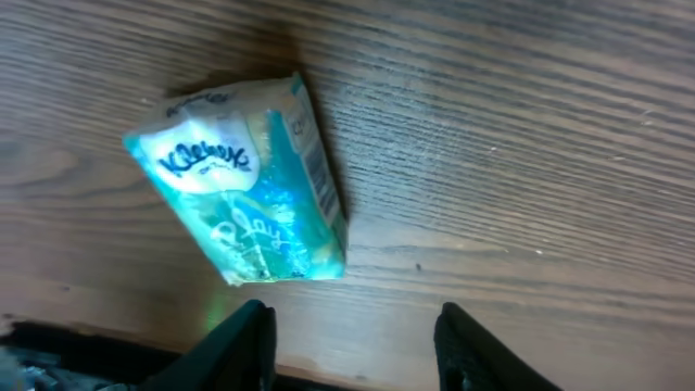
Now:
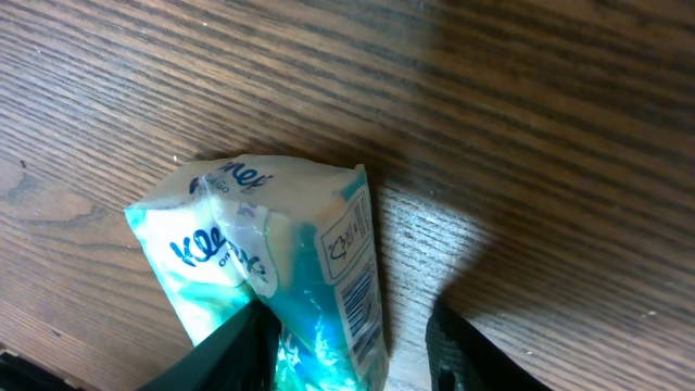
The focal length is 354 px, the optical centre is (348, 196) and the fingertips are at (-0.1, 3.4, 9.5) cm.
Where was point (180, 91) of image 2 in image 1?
[141, 44]
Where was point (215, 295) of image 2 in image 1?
[201, 205]
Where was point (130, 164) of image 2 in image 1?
[107, 113]
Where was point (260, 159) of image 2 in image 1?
[220, 88]
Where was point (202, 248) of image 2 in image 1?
[184, 158]
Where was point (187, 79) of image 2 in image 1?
[145, 33]
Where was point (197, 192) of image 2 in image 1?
[175, 116]
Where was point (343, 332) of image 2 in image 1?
[310, 189]
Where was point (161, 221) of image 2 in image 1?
[151, 141]
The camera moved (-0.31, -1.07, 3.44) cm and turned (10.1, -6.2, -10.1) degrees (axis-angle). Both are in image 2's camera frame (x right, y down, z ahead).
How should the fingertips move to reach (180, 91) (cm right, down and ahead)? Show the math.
In image 1: (141, 44)
Lens distortion: small
Without the rotation = (141, 44) rotated by (-10.1, 6.2, 10.1) degrees = (221, 92)
Disparity in x = 221 - 180 = 41 px
Pixels from centre = 221 - 348 = -127 px
Depth = (focal length * move right - pixels from centre * move ahead) / disparity = (354 * (-0.31) - (-127) * 3.44) / 41 = (-109.74 - (-436.88)) / 41 = 327.14 / 41 = 8.0 cm
Right of the camera = (x - centre x) * depth / focal length = (180 - 348) * 8.0 / 354 = -3.8 cm
Down from the camera = (y - centre y) * depth / focal length = (91 - 196) * 8.0 / 354 = -2.4 cm
Offset = (right, down, depth) - fingertips = (-3.8, -2.4, 8.0) - (-0.1, 3.4, 9.5) = (-3.7, -5.8, -1.5) cm
Between the fingers? no
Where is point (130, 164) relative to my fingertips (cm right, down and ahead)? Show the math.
In image 1: (107, 113)
Lens distortion: small
Without the rotation = (107, 113) rotated by (-10.1, 6.2, 10.1) degrees = (177, 146)
Disparity in x = 177 - 130 = 47 px
Pixels from centre = 177 - 348 = -171 px
Depth = (focal length * move right - pixels from centre * move ahead) / disparity = (354 * (-0.31) - (-171) * 3.44) / 47 = (-109.74 - (-588.24)) / 47 = 478.5 / 47 = 10.2 cm
Right of the camera = (x - centre x) * depth / focal length = (130 - 348) * 10.2 / 354 = -6.3 cm
Down from the camera = (y - centre y) * depth / focal length = (164 - 196) * 10.2 / 354 = -0.9 cm
Offset = (right, down, depth) - fingertips = (-6.3, -0.9, 10.2) - (-0.1, 3.4, 9.5) = (-6.2, -4.3, 0.7) cm
Between the fingers? no
